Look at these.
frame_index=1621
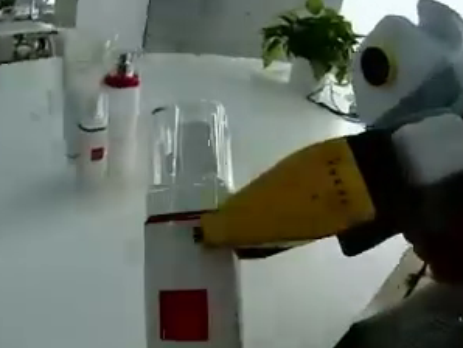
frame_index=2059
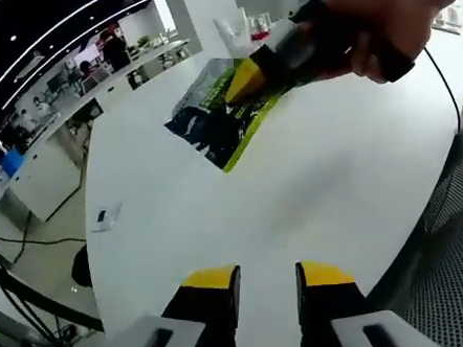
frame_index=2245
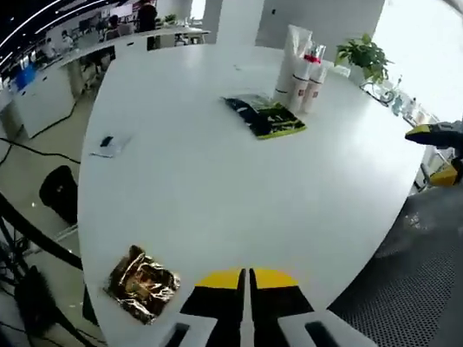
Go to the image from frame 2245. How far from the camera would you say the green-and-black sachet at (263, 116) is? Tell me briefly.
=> Roughly 331mm from the viewpoint.
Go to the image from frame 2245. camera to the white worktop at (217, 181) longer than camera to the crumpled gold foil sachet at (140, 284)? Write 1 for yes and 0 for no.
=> 1
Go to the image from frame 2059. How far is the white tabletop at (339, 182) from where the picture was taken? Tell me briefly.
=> Approximately 224mm.
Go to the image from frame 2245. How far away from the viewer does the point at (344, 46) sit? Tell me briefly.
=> Close to 819mm.
